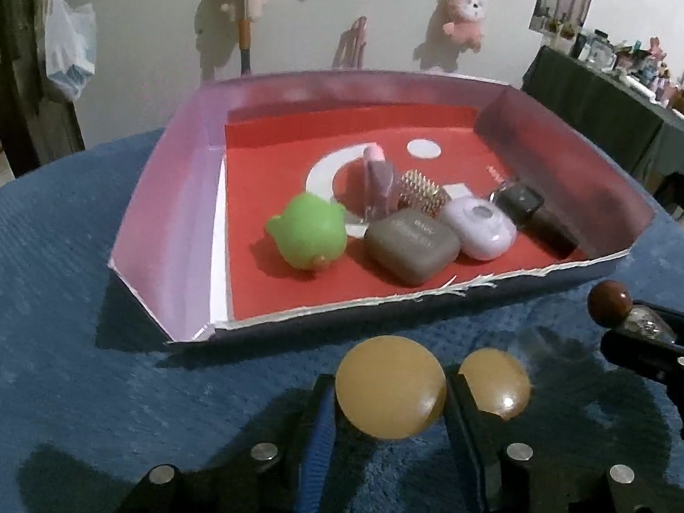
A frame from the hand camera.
width of the green toy near (308,231)? (in millimetres) Format: JSON
Answer: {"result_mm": 45}
Range to the green toy near (308,231)? (in millimetres) Format: JSON
Answer: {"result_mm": 180}
